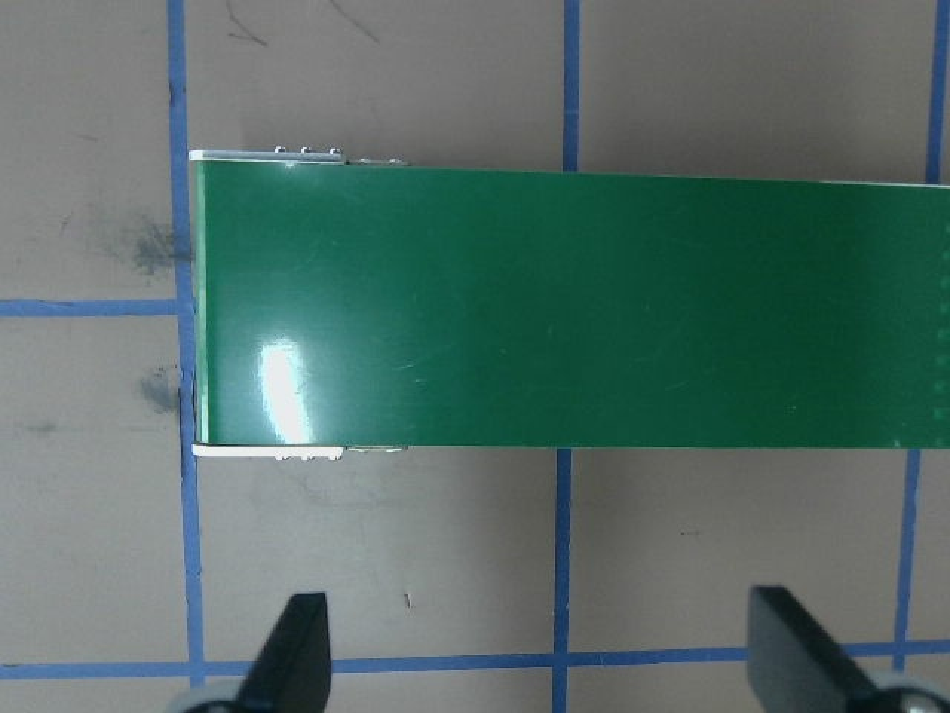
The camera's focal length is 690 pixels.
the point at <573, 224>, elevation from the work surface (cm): 6.9
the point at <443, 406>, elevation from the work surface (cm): 7.1
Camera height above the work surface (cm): 44.3
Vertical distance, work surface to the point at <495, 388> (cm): 7.0
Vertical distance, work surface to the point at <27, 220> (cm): 0.0
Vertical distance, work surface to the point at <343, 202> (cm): 7.0
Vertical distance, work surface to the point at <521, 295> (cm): 6.9
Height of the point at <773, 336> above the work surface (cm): 6.9
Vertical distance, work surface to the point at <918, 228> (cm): 6.7
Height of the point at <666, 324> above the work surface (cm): 6.9
